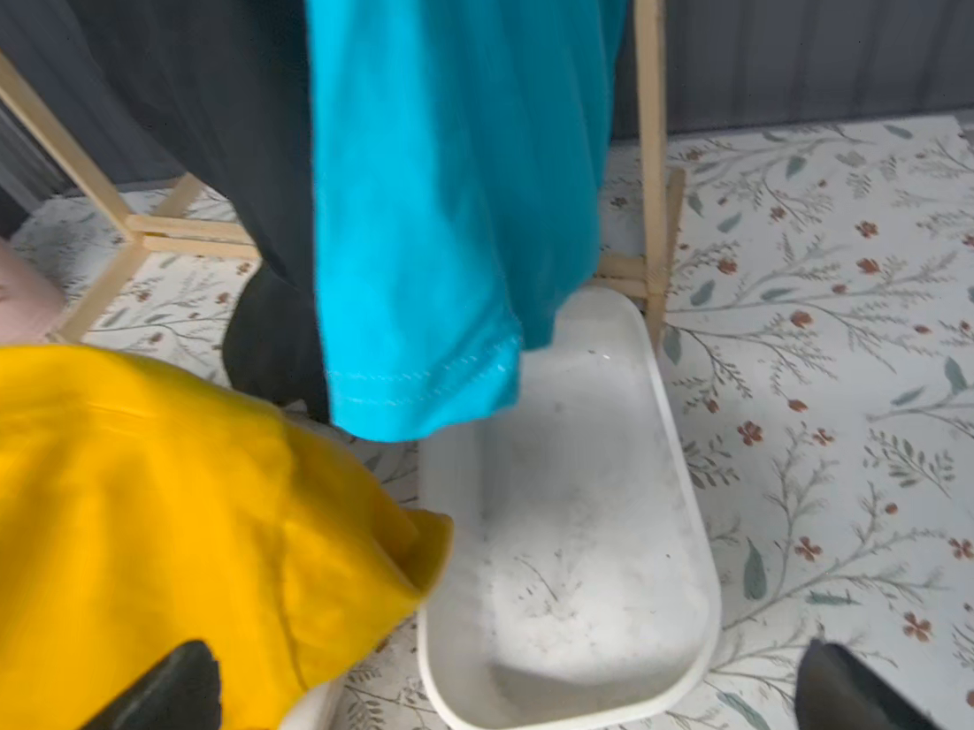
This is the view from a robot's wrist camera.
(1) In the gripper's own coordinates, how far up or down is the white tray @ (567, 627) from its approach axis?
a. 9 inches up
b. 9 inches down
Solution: b
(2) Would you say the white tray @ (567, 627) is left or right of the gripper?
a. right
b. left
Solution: a
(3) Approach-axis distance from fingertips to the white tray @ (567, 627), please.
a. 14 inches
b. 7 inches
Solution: b
